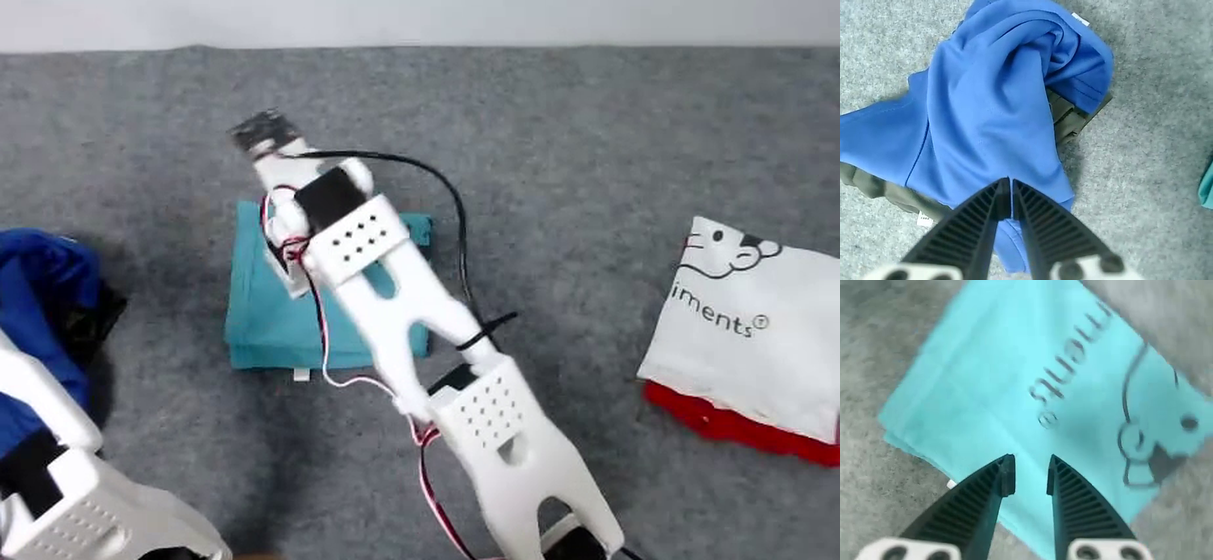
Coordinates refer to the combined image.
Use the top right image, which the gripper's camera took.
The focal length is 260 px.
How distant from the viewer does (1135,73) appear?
224 mm

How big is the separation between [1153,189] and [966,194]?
0.165 m

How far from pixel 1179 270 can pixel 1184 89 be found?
166mm

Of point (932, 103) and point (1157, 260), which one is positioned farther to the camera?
point (1157, 260)

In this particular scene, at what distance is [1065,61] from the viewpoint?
0.614 ft

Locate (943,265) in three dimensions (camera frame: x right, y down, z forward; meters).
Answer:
(-0.024, 0.037, 0.077)

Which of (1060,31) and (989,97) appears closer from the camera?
(989,97)

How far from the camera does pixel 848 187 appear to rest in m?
0.270

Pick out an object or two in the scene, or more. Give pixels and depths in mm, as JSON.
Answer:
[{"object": "blue shirt", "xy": [985, 104], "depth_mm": 155}, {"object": "olive garment", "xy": [1071, 119], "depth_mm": 201}]

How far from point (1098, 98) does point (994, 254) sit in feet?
0.595

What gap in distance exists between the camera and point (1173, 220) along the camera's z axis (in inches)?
9.41

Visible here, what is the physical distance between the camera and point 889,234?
27.3cm

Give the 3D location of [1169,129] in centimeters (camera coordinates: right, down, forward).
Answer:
(12.4, -1.0, 22.8)

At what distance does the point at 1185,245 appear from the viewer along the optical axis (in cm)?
24.1

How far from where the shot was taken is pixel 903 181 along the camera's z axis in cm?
18.6

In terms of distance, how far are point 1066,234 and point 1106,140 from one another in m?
0.158

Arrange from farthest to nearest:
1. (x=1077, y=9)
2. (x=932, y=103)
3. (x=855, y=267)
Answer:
(x=855, y=267), (x=1077, y=9), (x=932, y=103)

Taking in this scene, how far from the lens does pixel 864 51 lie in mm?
247
